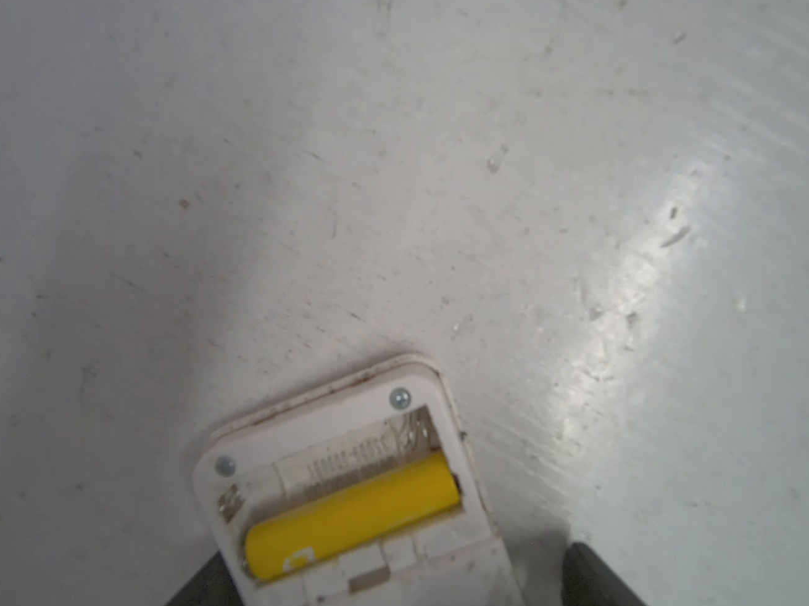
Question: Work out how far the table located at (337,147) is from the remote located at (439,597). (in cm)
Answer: 9 cm.

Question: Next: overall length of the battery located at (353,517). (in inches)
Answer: 2 in.

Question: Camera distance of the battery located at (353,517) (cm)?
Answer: 8 cm.

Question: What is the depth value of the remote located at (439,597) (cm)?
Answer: 8 cm.

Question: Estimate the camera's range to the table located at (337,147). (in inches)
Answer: 3 in.

